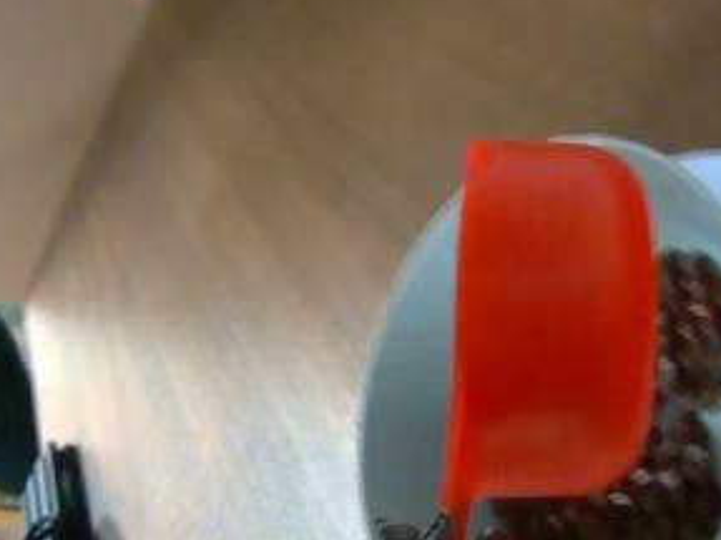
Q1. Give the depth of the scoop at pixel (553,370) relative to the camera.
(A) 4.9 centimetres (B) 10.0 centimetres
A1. B

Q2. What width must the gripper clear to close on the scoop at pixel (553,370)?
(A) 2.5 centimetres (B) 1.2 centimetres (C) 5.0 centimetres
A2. A

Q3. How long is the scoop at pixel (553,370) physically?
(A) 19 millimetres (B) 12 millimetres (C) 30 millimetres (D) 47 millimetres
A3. D

